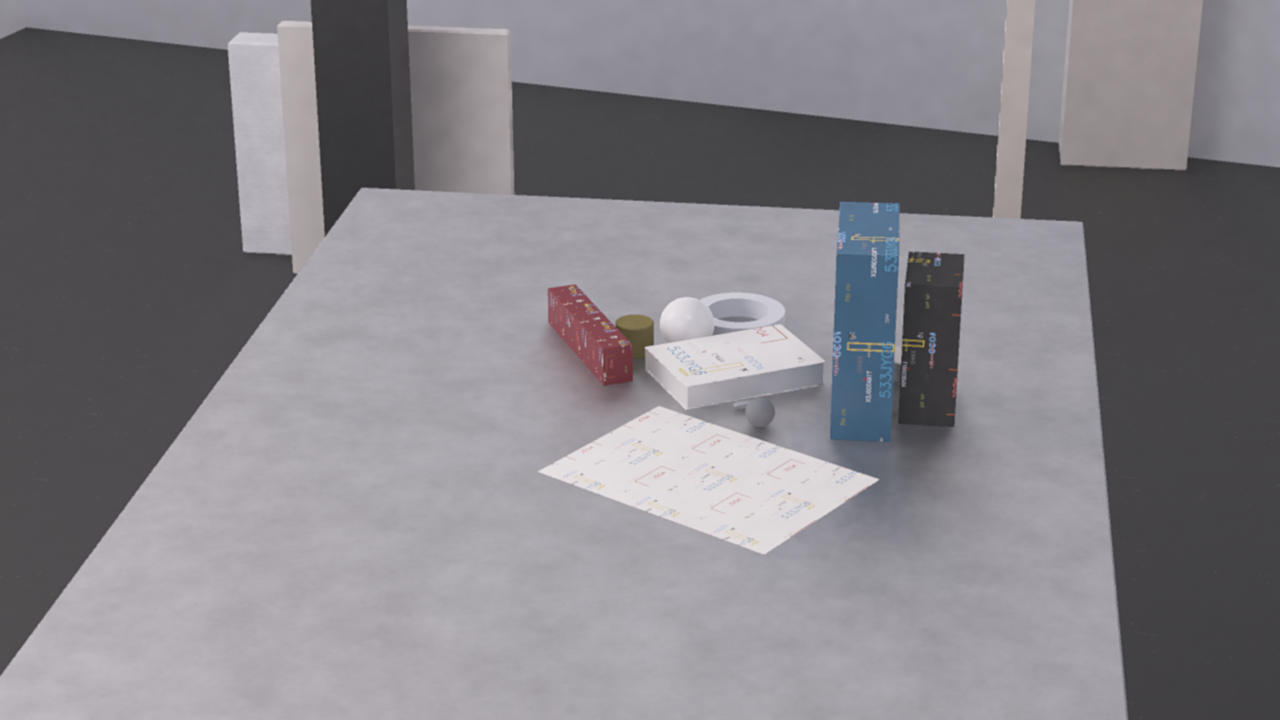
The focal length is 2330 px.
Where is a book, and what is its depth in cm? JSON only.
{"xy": [734, 366], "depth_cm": 267.8}
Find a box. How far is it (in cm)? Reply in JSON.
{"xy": [865, 321], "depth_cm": 250.7}
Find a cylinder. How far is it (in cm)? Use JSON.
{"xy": [637, 332], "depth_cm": 275.4}
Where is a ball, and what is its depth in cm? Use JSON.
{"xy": [760, 412], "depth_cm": 257.8}
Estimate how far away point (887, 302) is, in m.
2.50
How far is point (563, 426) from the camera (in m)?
2.60
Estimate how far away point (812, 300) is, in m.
2.94
